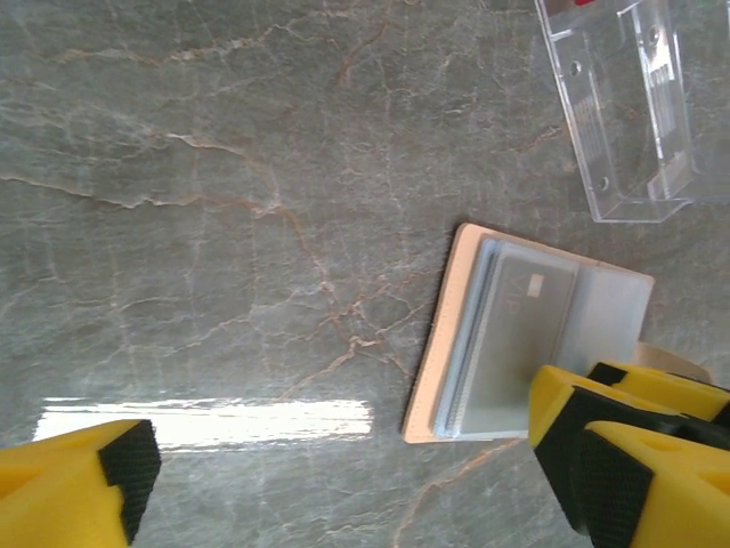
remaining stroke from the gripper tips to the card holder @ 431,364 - 3.9 inches.
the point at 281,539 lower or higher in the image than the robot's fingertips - Lower.
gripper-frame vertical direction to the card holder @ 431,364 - Down.
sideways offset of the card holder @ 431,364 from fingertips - 1.2 inches right.
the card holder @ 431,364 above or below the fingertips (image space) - Above.
